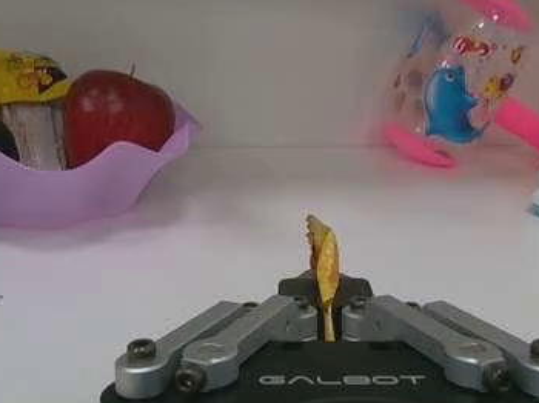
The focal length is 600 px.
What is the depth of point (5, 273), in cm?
31.0
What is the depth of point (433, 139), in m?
0.576
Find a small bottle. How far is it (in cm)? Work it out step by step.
Position in the image: (458, 69)
Edge pixels: (411, 48), (500, 102)
Size in pixels = √((500 − 411)² + (102 − 48)²) = 104 px
True size ≈ 10.1 cm
Distance from the camera = focal length × true size ÷ size in pixels = 600 × 10.1 ÷ 104 = 58.3 cm
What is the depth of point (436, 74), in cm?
56.4
